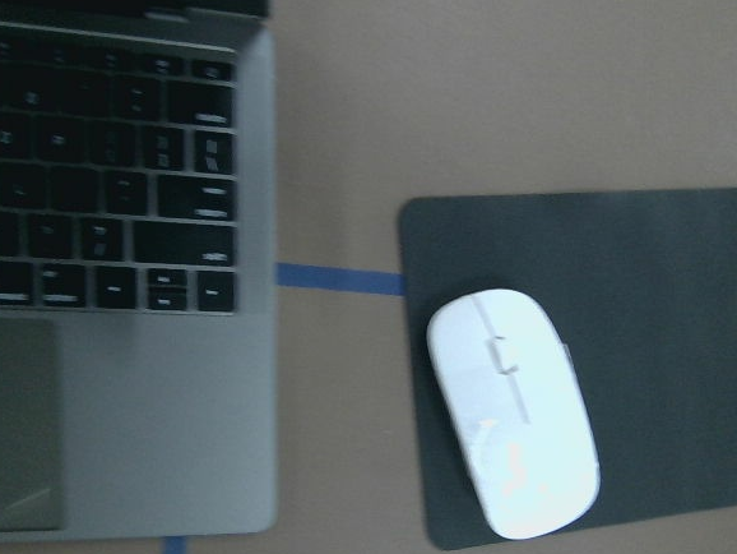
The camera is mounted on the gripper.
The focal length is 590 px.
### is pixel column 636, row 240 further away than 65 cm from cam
nope

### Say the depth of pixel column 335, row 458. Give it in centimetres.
Close to 28.1 cm.

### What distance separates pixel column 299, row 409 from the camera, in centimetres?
It's about 27.5 cm away.

